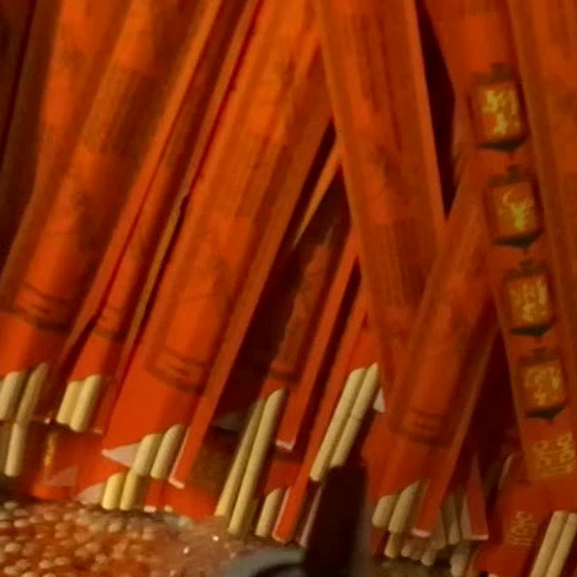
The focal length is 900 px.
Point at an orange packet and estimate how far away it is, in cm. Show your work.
Location: (365, 1)
Edge pixels: (344, 177), (437, 164)
Span in the image = sqrt((437 - 344)**2 + (177 - 164)**2) = 94 px
Physical span ~ 2.7 cm
Depth = focal length * physical span / span in the image = 900 * 2.7 / 94 = 25.9 cm
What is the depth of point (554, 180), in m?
0.258
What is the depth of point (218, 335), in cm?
27.3
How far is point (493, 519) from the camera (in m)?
0.311
